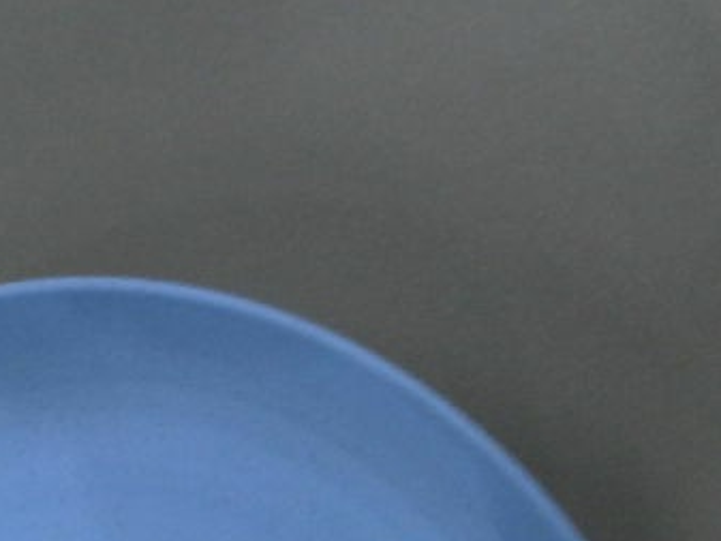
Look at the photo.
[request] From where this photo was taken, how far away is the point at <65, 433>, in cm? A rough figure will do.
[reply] around 21 centimetres
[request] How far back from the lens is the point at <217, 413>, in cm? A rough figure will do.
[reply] around 21 centimetres
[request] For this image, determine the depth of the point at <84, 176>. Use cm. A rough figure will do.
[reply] around 22 centimetres
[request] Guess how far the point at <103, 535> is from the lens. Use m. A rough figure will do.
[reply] around 0.21 metres
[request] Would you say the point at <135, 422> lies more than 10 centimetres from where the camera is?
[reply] yes
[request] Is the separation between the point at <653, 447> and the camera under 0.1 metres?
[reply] no
